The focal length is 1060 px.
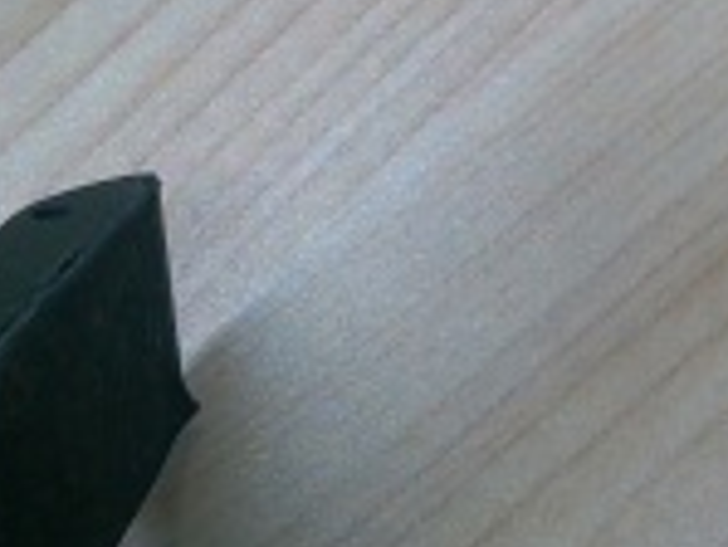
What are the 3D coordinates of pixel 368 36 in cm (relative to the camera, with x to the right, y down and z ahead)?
(0.1, -2.7, 12.3)

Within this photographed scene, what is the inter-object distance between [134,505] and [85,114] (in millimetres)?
49

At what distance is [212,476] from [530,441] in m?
0.03

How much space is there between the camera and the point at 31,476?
73 mm

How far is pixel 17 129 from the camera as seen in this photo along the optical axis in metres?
0.12

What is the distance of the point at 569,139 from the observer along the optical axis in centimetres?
11.5

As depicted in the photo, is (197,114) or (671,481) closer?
(671,481)

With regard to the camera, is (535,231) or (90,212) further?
(535,231)

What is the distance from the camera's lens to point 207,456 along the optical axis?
0.346 ft

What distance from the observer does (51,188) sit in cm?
12.0

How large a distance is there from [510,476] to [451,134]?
39 millimetres

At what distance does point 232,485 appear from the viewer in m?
0.10

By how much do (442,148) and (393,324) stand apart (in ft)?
0.07

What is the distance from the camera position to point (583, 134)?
0.12m

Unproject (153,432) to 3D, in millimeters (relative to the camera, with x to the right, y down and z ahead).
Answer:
(-18, 14, 97)

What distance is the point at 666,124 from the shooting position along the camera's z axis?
0.12 meters

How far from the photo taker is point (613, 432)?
0.334ft

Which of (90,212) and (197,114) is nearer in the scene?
(90,212)

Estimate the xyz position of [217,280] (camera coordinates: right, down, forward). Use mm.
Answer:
(-15, 1, 113)
